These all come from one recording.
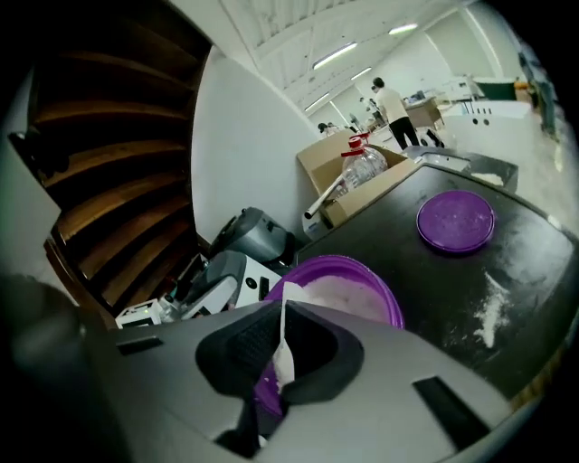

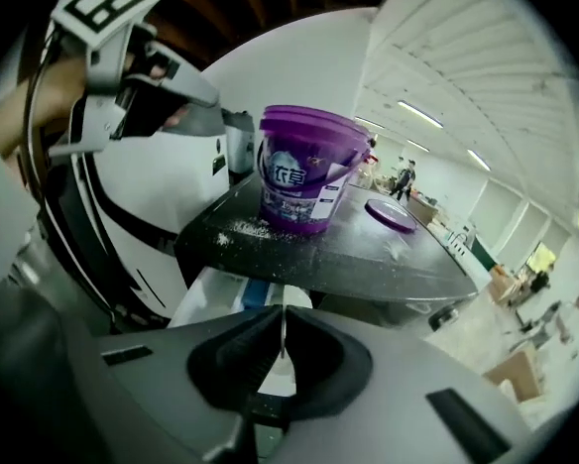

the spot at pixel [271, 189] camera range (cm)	20.7
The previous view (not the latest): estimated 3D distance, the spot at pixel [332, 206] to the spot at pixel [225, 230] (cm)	80.3
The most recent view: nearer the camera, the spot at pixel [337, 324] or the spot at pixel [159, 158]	spot at pixel [337, 324]
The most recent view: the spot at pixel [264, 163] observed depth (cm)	20.1
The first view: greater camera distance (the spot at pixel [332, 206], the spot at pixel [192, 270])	spot at pixel [332, 206]
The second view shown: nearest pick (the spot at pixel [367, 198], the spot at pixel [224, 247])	spot at pixel [224, 247]
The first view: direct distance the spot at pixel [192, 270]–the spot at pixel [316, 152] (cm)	119.0
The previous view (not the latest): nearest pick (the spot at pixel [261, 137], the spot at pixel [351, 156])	spot at pixel [351, 156]
